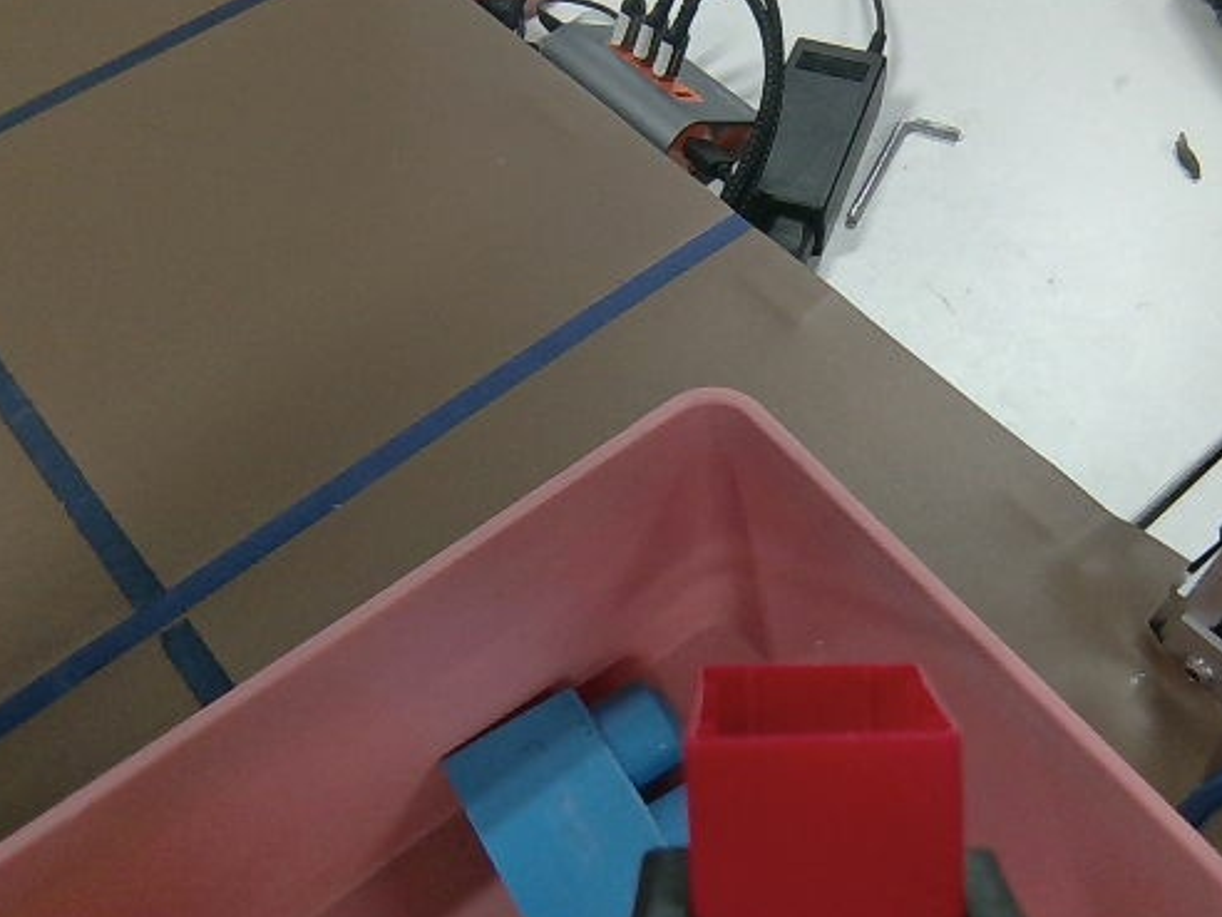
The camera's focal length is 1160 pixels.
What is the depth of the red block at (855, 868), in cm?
13.7
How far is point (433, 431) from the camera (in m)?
0.384
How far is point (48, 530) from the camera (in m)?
0.366
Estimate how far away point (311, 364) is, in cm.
39.8
